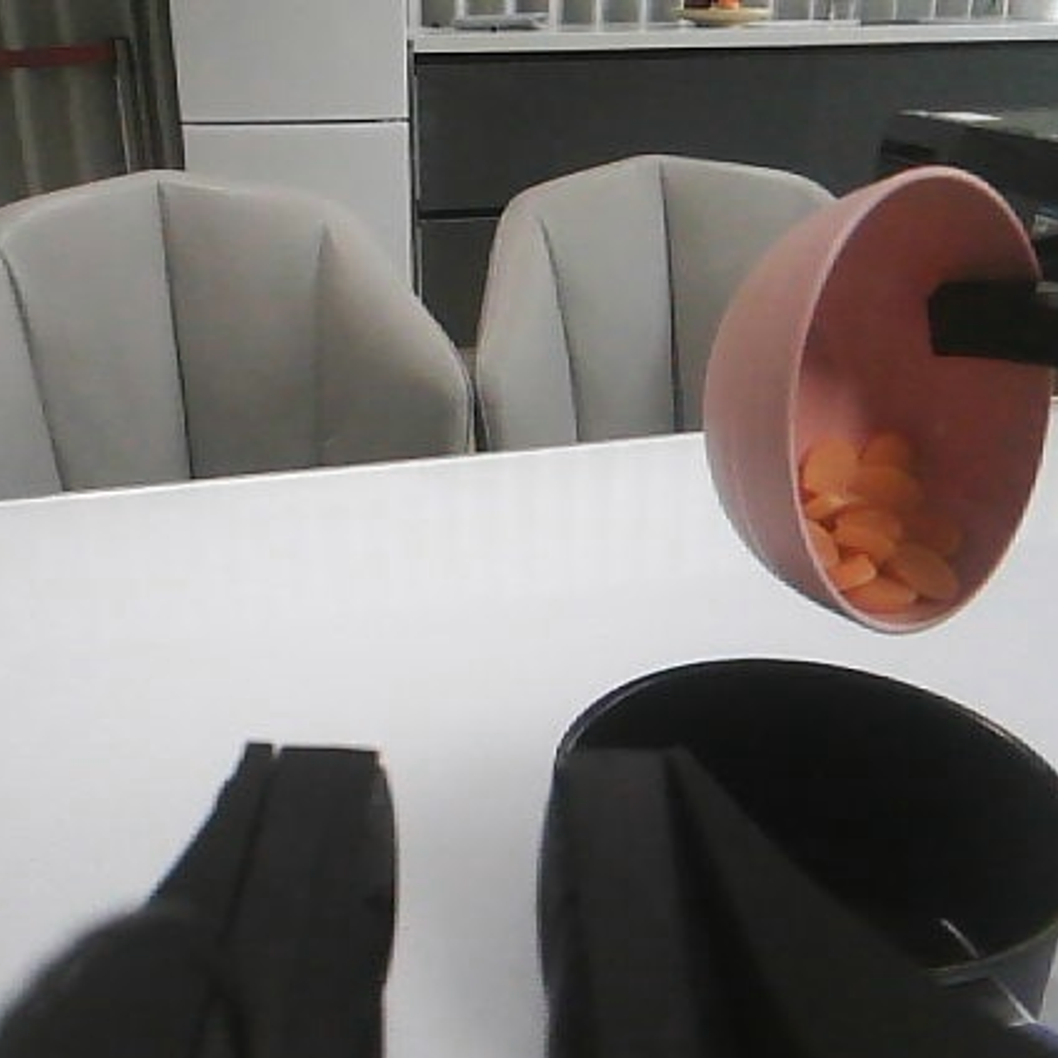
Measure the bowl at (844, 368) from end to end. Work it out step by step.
Physical size ≈ 12.5 cm
Edges: (877, 183), (877, 630)
Size in the image = 630 - 183 = 447 px
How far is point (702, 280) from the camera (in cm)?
124.7
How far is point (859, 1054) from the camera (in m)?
0.069
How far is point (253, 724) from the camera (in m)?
0.602
